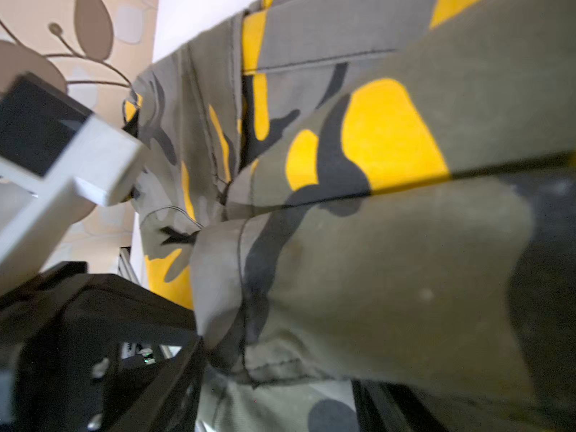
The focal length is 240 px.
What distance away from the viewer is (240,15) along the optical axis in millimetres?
120

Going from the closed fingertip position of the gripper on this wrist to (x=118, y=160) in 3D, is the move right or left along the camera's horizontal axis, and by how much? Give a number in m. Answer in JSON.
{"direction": "left", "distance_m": 0.063}

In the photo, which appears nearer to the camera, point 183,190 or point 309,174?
point 309,174

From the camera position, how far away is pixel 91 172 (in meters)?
0.091

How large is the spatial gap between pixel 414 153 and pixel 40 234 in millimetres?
139

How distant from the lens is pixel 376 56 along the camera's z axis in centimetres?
9.4

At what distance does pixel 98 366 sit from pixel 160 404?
0.232ft

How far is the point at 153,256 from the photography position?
249 mm

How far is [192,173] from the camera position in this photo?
0.204 meters

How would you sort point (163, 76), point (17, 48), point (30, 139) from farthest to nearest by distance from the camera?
point (17, 48)
point (163, 76)
point (30, 139)

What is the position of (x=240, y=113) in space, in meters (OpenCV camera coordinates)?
(-0.027, -0.055, 0.135)

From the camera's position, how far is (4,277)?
0.282ft

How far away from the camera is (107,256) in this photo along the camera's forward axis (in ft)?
1.722

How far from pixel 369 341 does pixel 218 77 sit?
147mm

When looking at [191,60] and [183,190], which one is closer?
[191,60]

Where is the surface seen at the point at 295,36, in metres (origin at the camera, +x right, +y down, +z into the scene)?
(0.003, -0.076, 0.108)

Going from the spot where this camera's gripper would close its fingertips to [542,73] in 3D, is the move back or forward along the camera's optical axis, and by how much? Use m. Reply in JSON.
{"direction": "back", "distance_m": 0.040}

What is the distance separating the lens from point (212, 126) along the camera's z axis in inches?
6.58

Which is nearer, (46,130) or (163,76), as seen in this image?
(46,130)

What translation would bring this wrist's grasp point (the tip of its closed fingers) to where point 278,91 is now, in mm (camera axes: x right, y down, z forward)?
(1, -108, 27)

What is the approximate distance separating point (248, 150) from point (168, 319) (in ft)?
0.313

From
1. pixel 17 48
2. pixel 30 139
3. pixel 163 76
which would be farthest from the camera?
pixel 17 48

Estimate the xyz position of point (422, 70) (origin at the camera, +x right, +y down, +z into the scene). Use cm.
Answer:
(3.8, -3.9, 7.0)

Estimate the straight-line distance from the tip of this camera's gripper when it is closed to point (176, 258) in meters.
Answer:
0.152

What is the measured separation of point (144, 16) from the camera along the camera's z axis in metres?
0.429

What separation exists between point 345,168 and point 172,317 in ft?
0.346

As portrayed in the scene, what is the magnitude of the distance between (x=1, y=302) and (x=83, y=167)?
5.9 centimetres
